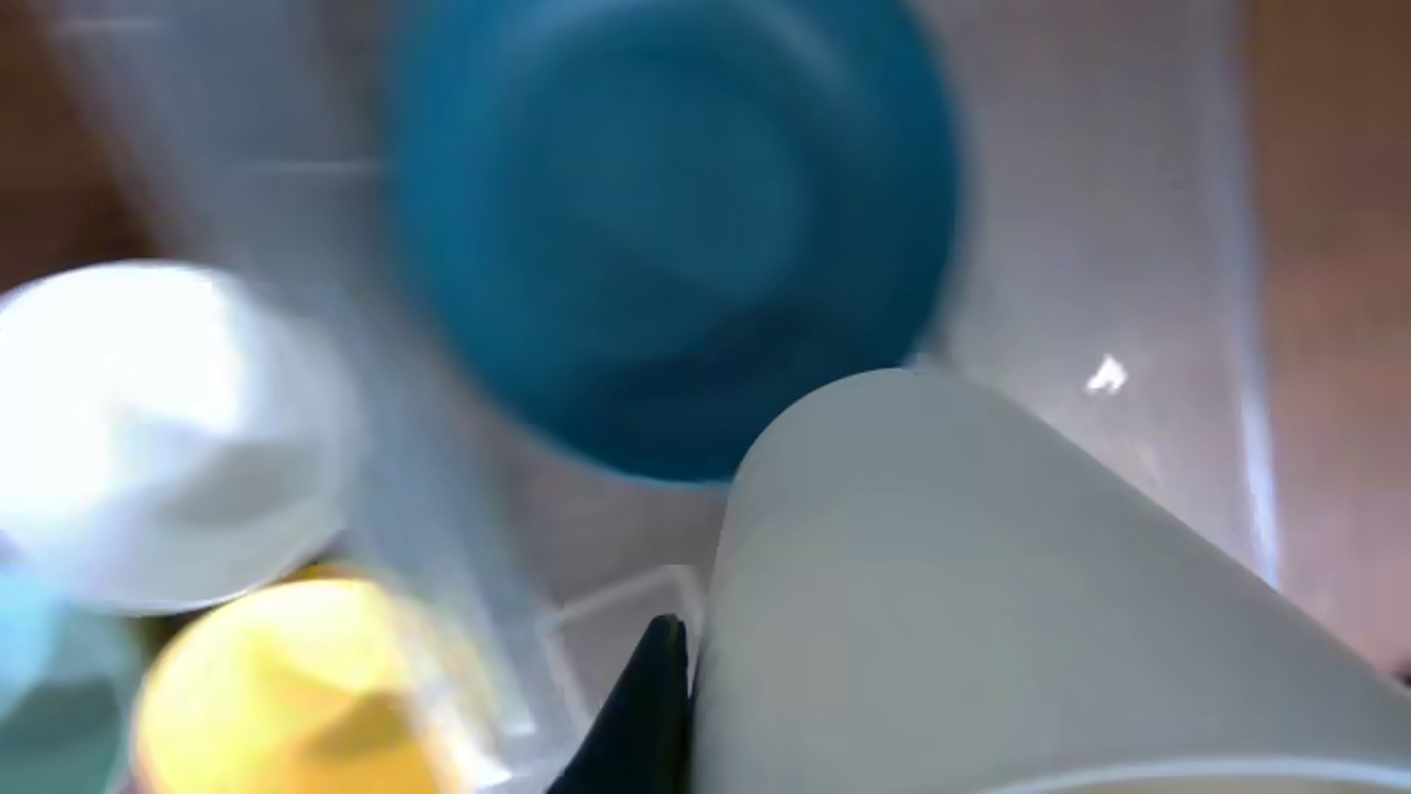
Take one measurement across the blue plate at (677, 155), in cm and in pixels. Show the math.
Actual size ≈ 19.5 cm
Opposite edges: (402, 240), (951, 240)
Size in pixels = 951 − 402 = 549 px
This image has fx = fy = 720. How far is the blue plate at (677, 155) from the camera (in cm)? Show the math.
Depth = focal length × actual size ÷ size in pixels = 720 × 19.5 ÷ 549 = 25.6 cm
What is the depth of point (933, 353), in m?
0.352
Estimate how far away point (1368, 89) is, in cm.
38.5
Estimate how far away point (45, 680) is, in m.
0.285
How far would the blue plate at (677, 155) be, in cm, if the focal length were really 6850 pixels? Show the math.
Depth = focal length × actual size ÷ size in pixels = 6850 × 19.5 ÷ 549 = 243.3 cm
